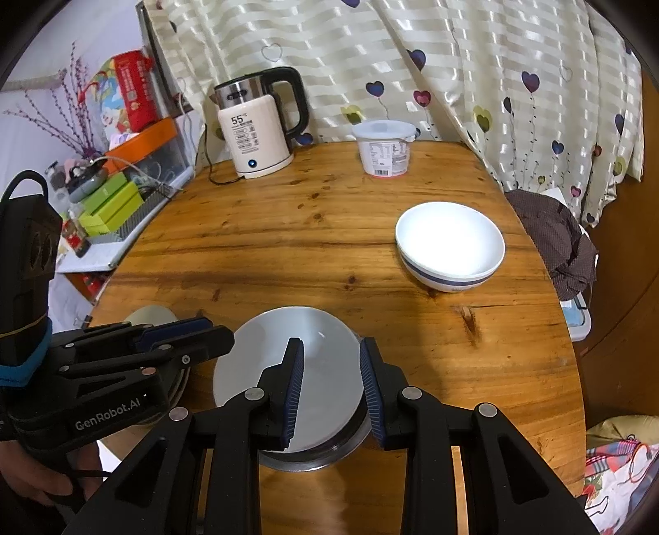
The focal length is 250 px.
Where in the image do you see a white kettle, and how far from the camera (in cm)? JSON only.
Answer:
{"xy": [254, 127], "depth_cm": 44.4}

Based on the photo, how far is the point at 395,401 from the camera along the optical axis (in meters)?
0.076

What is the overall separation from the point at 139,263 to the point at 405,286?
0.480 metres

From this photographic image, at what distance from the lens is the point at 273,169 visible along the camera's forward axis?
1.717 ft

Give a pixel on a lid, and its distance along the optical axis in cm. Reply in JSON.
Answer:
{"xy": [386, 128], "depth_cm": 37.7}

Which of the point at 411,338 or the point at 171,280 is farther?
the point at 171,280

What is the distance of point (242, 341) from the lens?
0.576 feet

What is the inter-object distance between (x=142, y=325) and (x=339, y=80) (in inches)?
26.59

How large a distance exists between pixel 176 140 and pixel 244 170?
0.427 metres

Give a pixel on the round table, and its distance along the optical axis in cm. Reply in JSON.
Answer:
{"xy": [289, 230], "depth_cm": 36.8}

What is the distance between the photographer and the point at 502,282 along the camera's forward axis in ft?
0.804

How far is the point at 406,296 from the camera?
0.259m

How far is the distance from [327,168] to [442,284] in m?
0.386

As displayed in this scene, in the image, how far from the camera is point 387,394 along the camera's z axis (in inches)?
3.10

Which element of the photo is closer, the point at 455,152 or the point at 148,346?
the point at 148,346

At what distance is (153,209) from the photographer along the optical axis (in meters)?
0.579

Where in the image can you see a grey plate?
(325, 384)

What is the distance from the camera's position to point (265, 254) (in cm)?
34.2

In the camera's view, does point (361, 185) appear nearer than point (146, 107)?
Yes

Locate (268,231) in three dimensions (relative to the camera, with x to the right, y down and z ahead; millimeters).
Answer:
(-93, -74, 377)

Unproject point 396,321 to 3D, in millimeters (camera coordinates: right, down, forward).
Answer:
(67, 41, 243)
